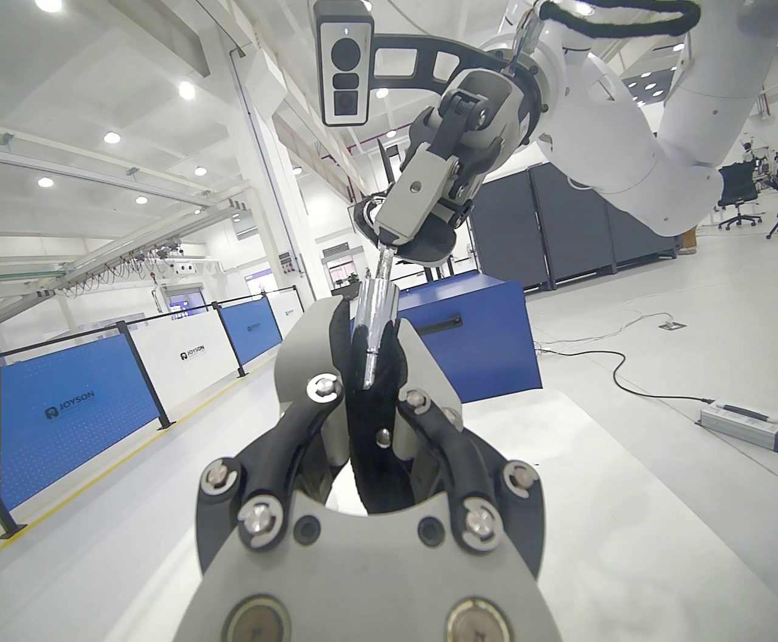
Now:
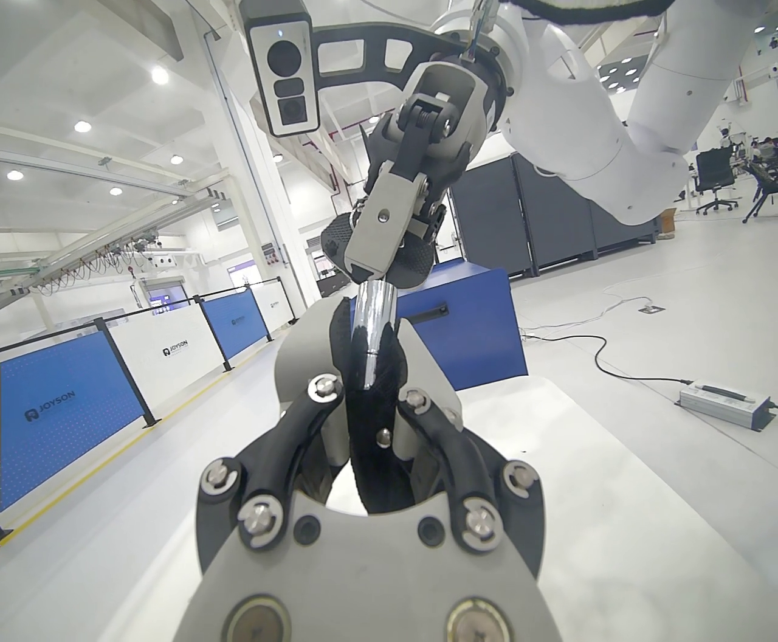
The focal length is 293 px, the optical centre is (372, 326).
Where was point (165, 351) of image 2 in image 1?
[182, 355]
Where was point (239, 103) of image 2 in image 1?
[262, 117]
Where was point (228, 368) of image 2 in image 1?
[242, 374]
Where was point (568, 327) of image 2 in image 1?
[586, 342]
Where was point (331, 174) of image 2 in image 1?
[348, 186]
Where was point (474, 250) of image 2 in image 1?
[489, 263]
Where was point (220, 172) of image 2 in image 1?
[241, 184]
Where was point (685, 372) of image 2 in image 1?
[706, 391]
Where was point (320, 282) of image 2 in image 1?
[334, 291]
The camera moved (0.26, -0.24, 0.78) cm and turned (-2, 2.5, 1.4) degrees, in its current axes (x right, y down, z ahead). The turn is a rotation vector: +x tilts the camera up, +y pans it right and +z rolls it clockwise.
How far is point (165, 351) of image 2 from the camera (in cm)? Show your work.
Same point in image 1: (182, 355)
Lens distortion: small
Without the rotation = (182, 355) rotated by (2, -2.5, -1.4) degrees = (165, 350)
Parallax in y = 350 - 351 = -1 px, too small to triangulate
Depth: about 347.0 cm
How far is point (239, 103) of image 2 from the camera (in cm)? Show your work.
Same point in image 1: (262, 117)
Lens distortion: too large to triangulate
Depth: about 439.6 cm
